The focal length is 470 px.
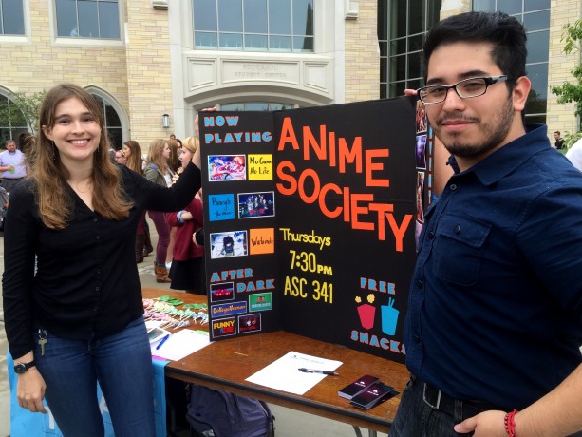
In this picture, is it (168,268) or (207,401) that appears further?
(168,268)

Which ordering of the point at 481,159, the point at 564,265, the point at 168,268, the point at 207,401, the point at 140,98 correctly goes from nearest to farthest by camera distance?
the point at 564,265, the point at 481,159, the point at 207,401, the point at 168,268, the point at 140,98

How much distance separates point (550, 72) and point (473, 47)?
18.1 meters

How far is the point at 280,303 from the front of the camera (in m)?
2.48

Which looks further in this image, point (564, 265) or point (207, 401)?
point (207, 401)

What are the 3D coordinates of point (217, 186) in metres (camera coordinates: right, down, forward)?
(-0.36, -0.16, 2.31)

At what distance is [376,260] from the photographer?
2.06 m

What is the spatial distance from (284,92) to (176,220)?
13.4 meters

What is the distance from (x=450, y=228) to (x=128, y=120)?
16.7m

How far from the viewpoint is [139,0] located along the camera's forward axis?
14.4 meters

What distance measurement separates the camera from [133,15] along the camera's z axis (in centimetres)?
1440

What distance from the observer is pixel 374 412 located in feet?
5.53

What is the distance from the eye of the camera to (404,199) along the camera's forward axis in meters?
1.93

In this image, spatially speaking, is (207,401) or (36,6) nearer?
(207,401)

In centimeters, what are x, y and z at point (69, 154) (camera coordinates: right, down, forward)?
(-87, -25, 186)

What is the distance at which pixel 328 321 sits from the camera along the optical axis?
230 centimetres

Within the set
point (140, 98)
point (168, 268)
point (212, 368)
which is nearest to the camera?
point (212, 368)

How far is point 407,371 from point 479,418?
36.5 inches

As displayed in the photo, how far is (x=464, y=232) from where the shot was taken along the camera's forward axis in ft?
3.50

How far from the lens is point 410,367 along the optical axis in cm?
127

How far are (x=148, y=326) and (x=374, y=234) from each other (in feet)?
4.41

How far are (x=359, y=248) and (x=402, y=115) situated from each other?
608 mm

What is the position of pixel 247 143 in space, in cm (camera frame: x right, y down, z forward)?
(-22, -37, 235)
